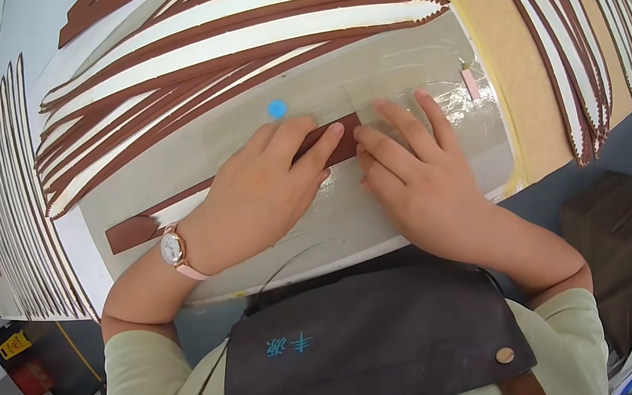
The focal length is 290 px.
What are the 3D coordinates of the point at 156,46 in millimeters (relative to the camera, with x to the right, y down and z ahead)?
(-146, -139, 205)

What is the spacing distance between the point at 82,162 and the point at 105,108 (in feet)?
0.310

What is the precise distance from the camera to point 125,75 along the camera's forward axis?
0.698 feet

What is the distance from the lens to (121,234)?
312 millimetres

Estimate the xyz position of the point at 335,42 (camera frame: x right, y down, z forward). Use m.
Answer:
(0.021, -0.140, 0.231)

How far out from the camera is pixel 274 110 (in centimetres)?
25.1

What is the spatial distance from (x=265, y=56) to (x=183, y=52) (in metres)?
0.076

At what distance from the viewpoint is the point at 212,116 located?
0.262 m

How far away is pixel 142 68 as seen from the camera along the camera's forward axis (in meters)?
0.211

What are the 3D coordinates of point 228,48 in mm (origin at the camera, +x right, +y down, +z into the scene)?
(-74, -128, 212)

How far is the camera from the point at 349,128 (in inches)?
9.83

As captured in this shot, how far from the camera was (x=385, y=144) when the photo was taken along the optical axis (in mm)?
209

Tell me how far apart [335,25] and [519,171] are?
236 mm

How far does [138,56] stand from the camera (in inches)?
8.25

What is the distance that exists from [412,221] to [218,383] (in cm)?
19.8

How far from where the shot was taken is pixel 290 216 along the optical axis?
0.224 metres
